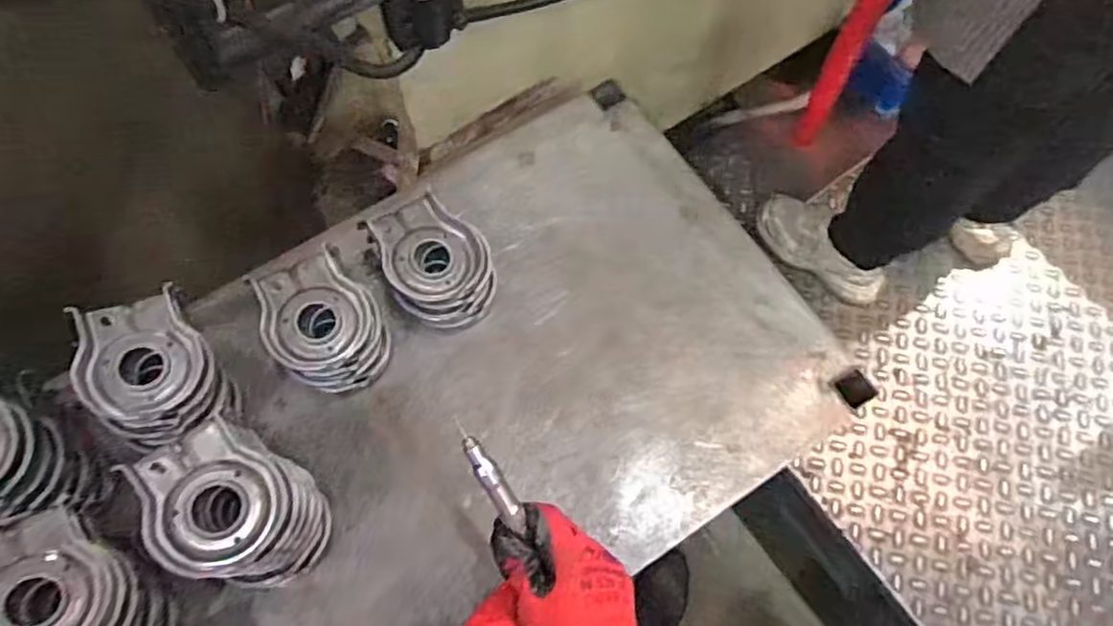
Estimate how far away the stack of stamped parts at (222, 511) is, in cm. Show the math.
Edges: (146, 552), (307, 470)
Real size ≈ 16.3 cm
Size in the image = √((307 - 146)² + (552 - 470)²) = 181 px
Focal length ≈ 680 px
Distance = focal length × real size / size in the image = 680 × 16.3 / 181 = 61.2 cm
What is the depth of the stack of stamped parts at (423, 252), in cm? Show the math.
Edges: (410, 201), (470, 325)
Real size ≈ 15.3 cm
Size in the image = √((470 - 410)² + (325 - 201)²) = 138 px
Distance = focal length × real size / size in the image = 680 × 15.3 / 138 = 75.4 cm
